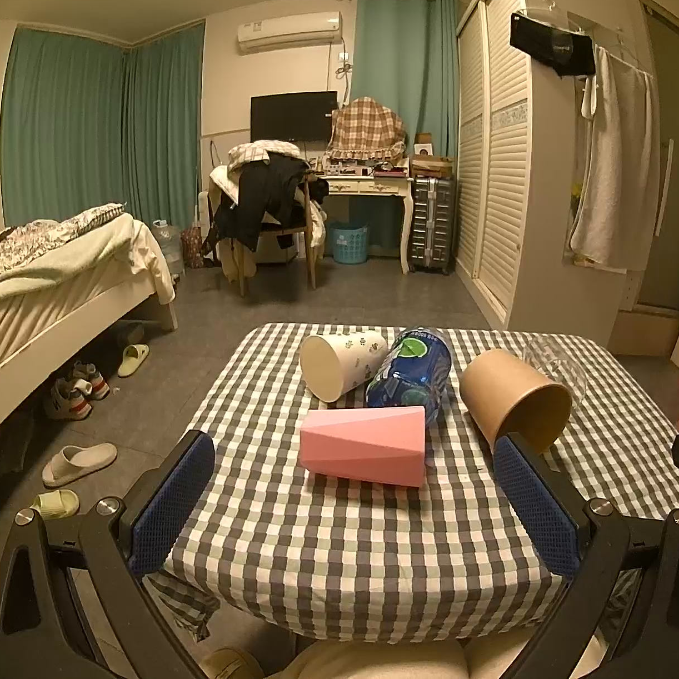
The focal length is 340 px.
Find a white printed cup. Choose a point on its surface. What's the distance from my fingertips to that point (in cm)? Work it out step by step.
Where the fingertips would meet: pixel (353, 424), depth ~ 13.1 cm
White printed cup: pixel (338, 365), depth ~ 33.3 cm
Ahead = object depth - fingertip depth = 33.3 - 13.1 = 20.2 cm
Right of the fingertips ~ -1.4 cm
Down from the fingertips ~ -0.5 cm
Total distance = sqrt(ahead**2 + right**2 + down**2) = sqrt(20.2**2 + (-1.4)**2 + (-0.5)**2) = 20.3 cm
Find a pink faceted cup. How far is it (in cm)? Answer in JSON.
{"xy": [366, 446], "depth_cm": 24.1}
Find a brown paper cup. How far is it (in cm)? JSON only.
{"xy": [516, 396], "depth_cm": 25.1}
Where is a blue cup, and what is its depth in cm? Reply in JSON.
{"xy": [413, 374], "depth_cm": 30.3}
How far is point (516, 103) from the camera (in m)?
1.24
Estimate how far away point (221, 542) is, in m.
0.20
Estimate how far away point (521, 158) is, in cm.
127.6
